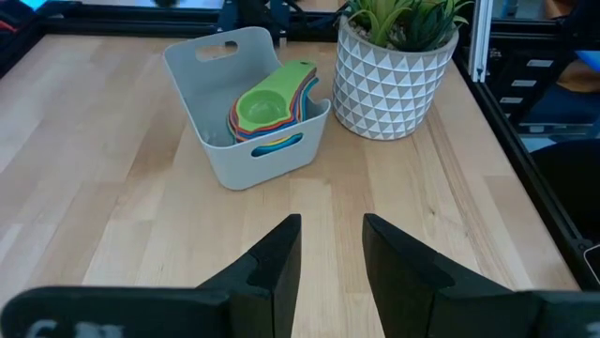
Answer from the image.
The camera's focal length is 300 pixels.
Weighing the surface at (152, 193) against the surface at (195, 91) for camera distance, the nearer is the surface at (152, 193).
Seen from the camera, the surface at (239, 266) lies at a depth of 67 millimetres.
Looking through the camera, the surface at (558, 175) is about 390 millimetres away.
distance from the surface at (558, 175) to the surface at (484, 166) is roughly 104 millimetres
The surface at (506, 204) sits 347 millimetres from the camera.
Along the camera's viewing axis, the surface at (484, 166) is 380 millimetres out.
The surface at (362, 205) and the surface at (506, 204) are 169 millimetres apart.
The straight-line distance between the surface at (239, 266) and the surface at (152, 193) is 310 millimetres.
